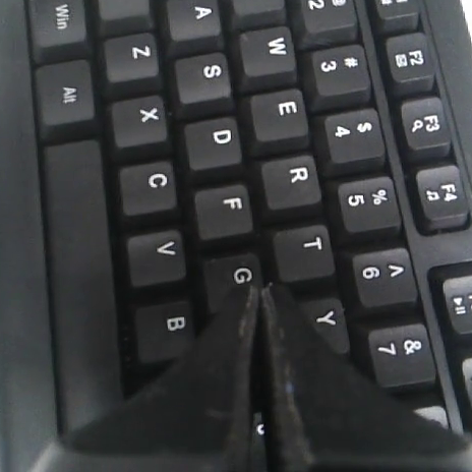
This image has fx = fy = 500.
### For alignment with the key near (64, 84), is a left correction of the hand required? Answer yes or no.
yes

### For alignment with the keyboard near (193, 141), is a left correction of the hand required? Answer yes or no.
yes

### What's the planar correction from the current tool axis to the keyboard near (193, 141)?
The gripper should go 2 centimetres left and 4 centimetres up.

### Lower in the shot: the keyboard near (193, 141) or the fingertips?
The fingertips are lower in the shot.

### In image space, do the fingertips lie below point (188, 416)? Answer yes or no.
No.

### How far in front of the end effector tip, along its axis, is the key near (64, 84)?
That'd be 4 centimetres.

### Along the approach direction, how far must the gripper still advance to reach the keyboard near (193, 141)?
3 centimetres.

